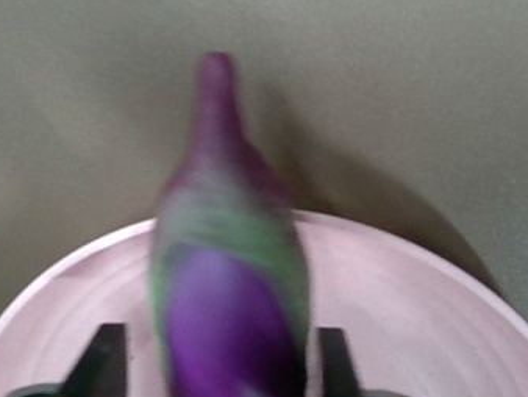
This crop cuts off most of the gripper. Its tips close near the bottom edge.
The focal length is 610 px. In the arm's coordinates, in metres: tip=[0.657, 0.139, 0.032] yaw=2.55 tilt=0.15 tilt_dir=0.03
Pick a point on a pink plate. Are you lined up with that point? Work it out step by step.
Pink plate: pixel (435, 339)
Spot straight below the gripper: (220, 381)
Offset right in the image: about 0.061 m
Offset up in the image: about 0.000 m
Image right, in the arm's axes = (cos(yaw), sin(yaw)) = (cos(2.55), sin(2.55)) = (-0.830, 0.558)
Image up, in the arm's axes = (-sin(yaw), cos(yaw)) = (-0.558, -0.830)
Move = offset right * image right + offset up * image up = 0.061 * (-0.830, 0.558) + 0.000 * (-0.558, -0.830) = (-0.051, 0.034) m
Goal = tip + move = (0.657, 0.139) + (-0.051, 0.034) = (0.606, 0.173) m
Distance to move = sqrt((-0.051)^2 + 0.034^2) = 0.061 m
Lined up (within 0.02 m)? 0.061 >= 0.02, so no
